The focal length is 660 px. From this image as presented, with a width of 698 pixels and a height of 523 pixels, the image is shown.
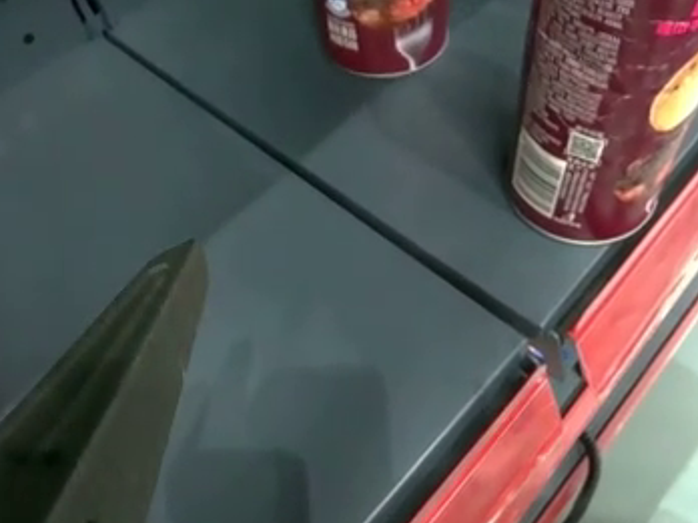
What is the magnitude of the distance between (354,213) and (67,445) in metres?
0.222

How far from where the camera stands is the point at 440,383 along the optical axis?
0.246 metres

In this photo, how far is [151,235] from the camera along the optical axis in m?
0.299

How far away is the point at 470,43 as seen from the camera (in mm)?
350

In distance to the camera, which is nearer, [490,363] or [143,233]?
[490,363]

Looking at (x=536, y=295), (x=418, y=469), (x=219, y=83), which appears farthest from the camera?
(x=219, y=83)

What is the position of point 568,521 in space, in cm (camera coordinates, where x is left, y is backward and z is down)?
(-33.9, -97.5, 40.3)

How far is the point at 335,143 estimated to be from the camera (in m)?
0.320

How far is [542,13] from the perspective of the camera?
0.722 ft

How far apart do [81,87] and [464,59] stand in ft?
0.641

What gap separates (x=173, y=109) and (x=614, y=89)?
0.709 feet

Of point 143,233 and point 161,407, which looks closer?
point 161,407

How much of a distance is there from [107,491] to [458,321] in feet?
0.613

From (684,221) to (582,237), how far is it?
0.058 metres

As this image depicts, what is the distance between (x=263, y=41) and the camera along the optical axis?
14.35 inches

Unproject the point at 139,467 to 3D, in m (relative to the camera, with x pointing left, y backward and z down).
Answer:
(0.030, -0.099, 0.030)

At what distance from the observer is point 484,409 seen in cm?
24.3

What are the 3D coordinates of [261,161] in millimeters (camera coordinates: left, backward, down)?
(40, -318, -46)

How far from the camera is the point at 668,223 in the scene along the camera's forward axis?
0.922 ft

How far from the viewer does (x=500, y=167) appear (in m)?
0.302

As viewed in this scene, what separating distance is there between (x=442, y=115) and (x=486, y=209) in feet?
0.199

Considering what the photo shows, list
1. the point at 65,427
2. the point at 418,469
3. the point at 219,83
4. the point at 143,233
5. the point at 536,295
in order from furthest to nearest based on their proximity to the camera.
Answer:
the point at 219,83 > the point at 143,233 > the point at 536,295 > the point at 418,469 > the point at 65,427
